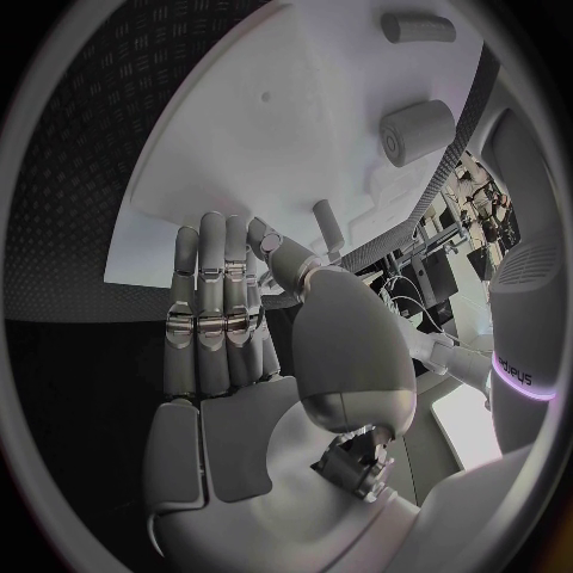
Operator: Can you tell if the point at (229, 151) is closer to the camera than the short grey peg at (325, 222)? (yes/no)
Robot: yes
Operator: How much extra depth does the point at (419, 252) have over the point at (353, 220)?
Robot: 74.0 centimetres
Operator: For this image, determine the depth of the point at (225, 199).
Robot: 9.5 centimetres
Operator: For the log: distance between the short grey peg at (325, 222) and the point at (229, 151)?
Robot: 8.8 centimetres
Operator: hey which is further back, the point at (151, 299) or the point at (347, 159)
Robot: the point at (151, 299)
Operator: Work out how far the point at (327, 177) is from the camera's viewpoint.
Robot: 11.2 centimetres
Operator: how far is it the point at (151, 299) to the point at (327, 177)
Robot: 25.8 centimetres
